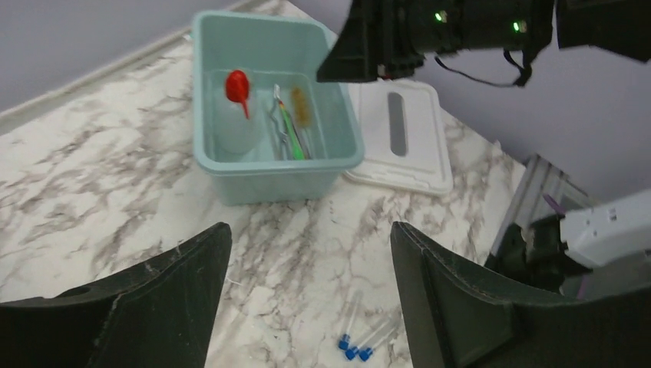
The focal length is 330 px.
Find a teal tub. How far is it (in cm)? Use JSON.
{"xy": [274, 46], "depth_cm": 57.1}
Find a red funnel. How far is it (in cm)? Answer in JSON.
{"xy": [236, 86], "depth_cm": 44.6}
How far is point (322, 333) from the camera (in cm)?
45.7
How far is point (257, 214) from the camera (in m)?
0.52
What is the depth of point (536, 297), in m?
0.07
